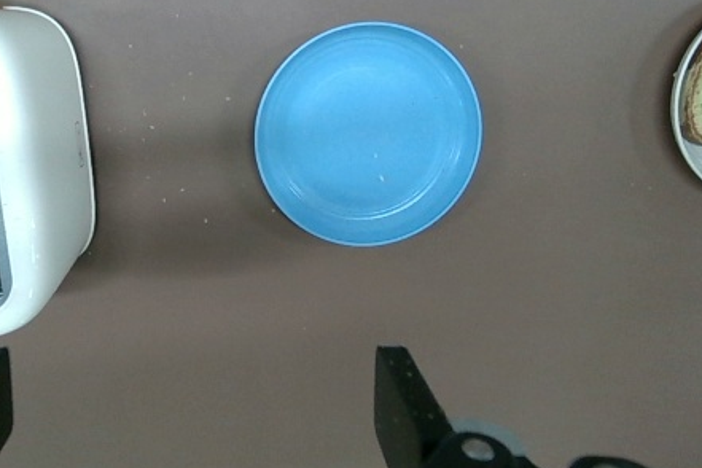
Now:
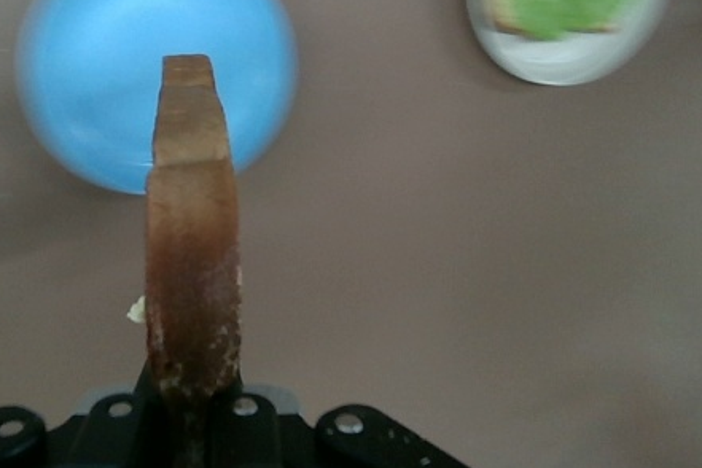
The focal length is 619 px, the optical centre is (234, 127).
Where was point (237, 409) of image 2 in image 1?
on the gripper
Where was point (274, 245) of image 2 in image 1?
[439, 311]
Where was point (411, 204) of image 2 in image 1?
[581, 297]
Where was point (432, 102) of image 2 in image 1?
[615, 200]
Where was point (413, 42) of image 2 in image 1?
[603, 140]
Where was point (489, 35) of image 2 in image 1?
[688, 145]
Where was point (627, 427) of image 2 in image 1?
out of view
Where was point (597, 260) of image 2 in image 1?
out of view
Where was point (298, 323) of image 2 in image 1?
[451, 392]
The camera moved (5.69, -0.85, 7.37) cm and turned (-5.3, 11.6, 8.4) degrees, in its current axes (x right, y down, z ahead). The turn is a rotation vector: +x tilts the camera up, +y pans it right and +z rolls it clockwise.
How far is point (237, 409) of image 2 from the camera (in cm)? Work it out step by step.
Same point in image 1: it moves with the camera, so can't triangulate
Estimated depth: about 11.7 cm
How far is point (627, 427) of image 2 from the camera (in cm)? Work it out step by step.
Same point in image 1: out of view, so can't triangulate
Estimated depth: about 73.8 cm
